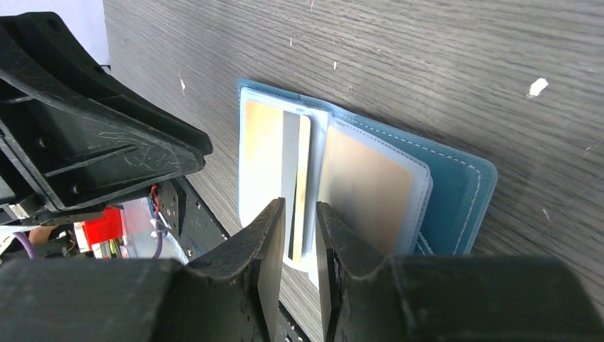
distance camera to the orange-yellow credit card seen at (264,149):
17 cm
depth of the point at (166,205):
38 cm
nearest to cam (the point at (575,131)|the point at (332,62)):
The point at (575,131)
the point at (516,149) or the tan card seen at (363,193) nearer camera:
The point at (516,149)
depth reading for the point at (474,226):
10 cm
